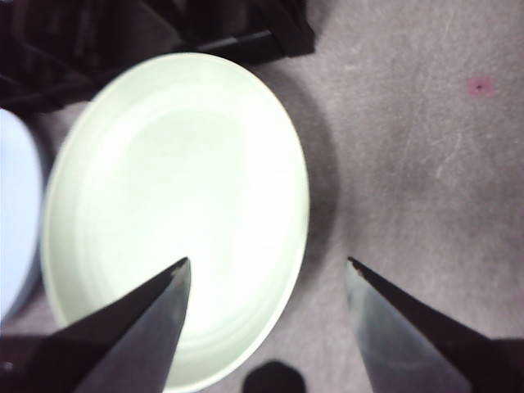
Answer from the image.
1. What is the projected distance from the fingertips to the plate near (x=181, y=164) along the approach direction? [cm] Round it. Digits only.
14
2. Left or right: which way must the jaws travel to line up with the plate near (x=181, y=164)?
left
